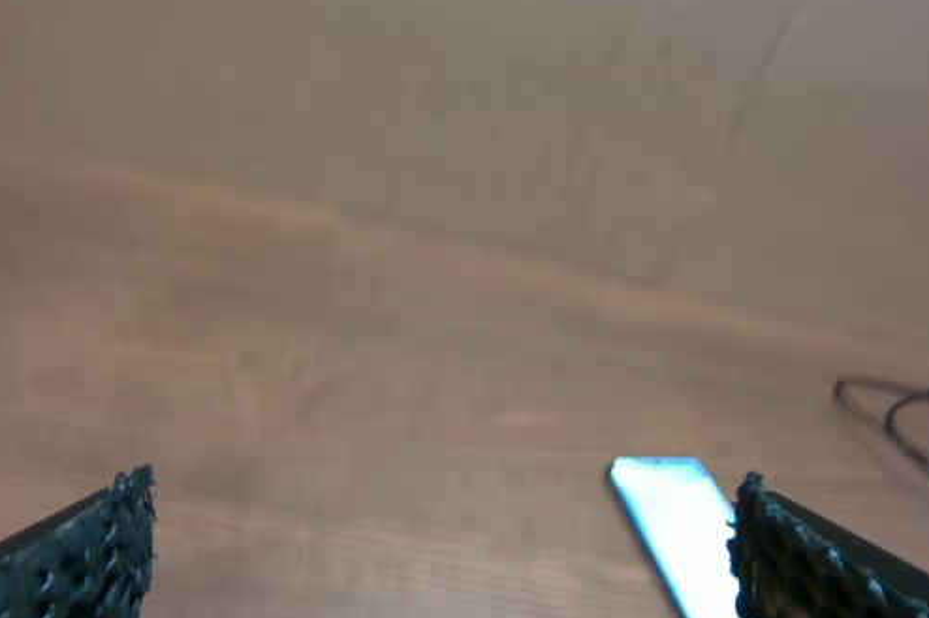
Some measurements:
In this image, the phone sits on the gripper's right.
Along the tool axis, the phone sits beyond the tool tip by 8.8 inches.
